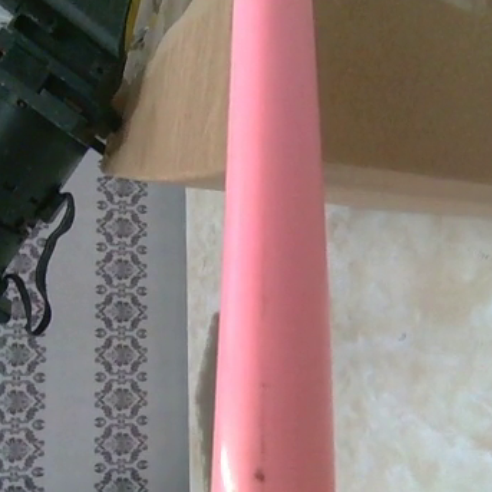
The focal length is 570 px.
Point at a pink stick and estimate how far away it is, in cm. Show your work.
Pixel: (268, 329)
Endpoints: (221, 314), (329, 314)
Span in the image = 329 − 221 = 108 px
Real span ≈ 1.1 cm
Distance from the camera = focal length × real span / span in the image = 570 × 1.1 / 108 = 5.8 cm
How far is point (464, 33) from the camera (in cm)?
12.4
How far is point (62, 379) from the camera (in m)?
0.739
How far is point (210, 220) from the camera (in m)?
0.650
